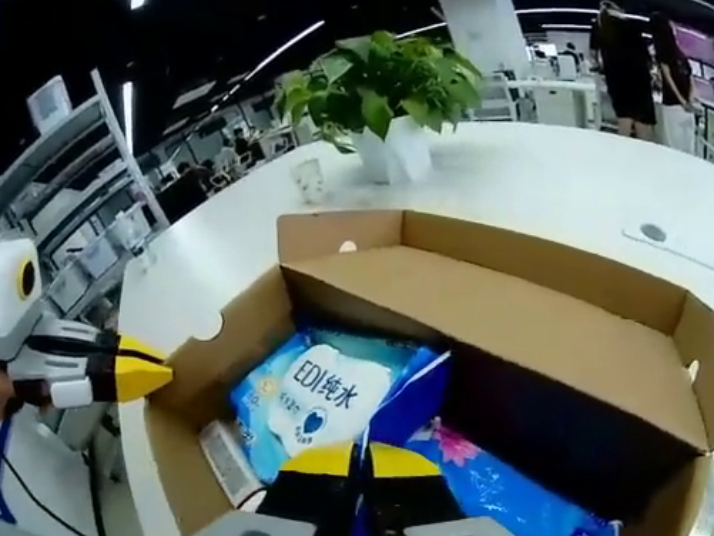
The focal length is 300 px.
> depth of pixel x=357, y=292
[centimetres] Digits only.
17
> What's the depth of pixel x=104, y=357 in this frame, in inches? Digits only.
6
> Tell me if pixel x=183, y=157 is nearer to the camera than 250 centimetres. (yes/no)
no
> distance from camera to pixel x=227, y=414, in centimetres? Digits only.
22
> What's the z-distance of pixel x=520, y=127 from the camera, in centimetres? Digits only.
74
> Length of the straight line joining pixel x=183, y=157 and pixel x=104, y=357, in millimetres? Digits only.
6196
